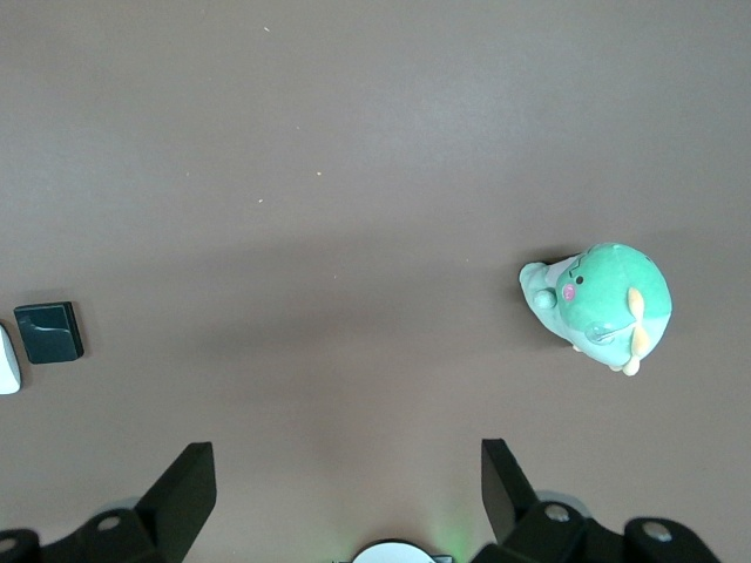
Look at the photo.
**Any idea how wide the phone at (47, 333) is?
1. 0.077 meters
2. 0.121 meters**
1. 0.077 meters

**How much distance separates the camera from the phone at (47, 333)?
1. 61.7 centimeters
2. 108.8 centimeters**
1. 61.7 centimeters

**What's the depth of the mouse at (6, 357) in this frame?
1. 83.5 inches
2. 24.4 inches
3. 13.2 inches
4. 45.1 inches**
2. 24.4 inches

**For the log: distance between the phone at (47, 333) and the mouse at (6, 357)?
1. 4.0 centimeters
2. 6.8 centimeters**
2. 6.8 centimeters

